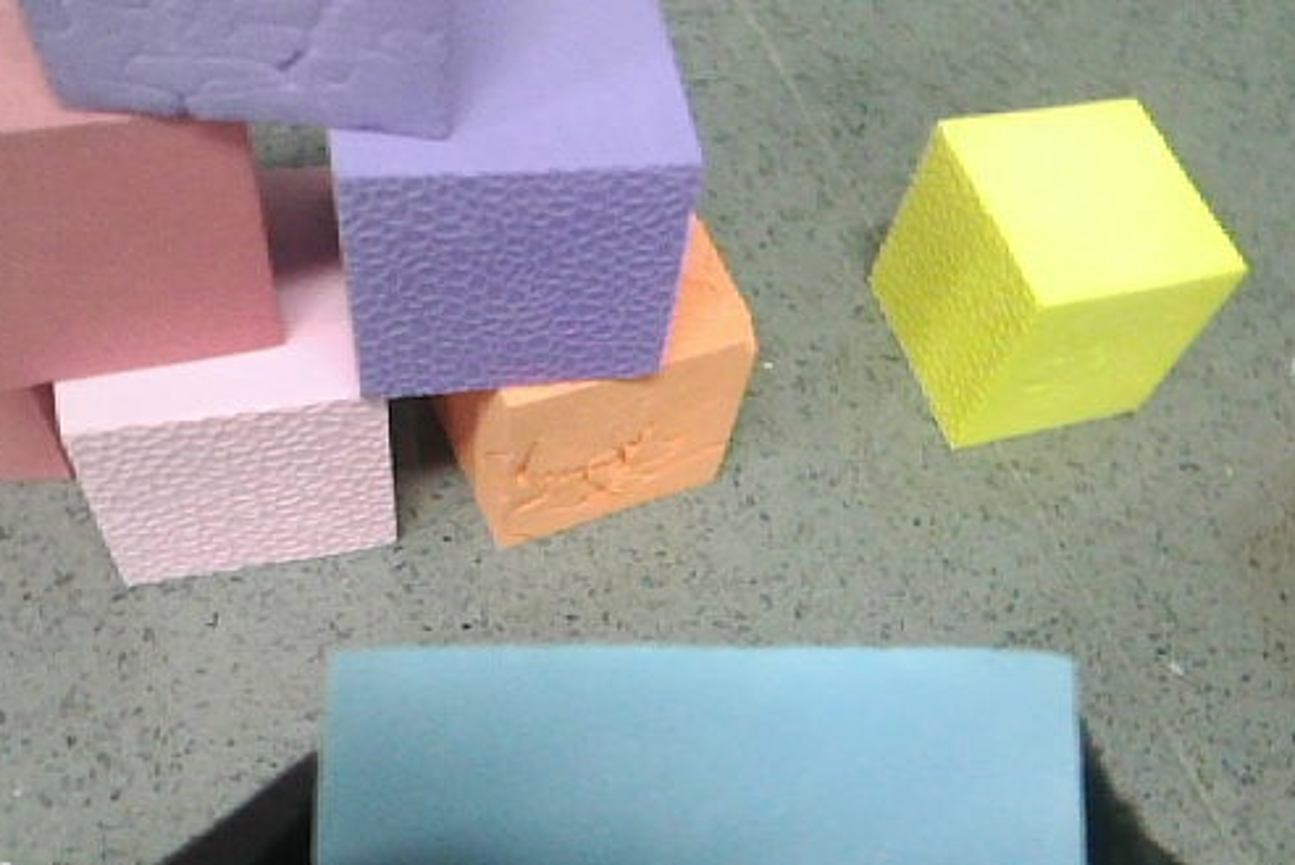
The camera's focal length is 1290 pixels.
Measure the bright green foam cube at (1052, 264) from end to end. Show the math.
Real span ~ 9.3 cm
Opposite edges: (979, 117), (1126, 411)
Span in the image = sqrt((1126 - 979)**2 + (411 - 117)**2) = 329 px
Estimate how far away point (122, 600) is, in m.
0.287
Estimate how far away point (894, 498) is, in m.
0.340
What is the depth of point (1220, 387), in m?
0.381
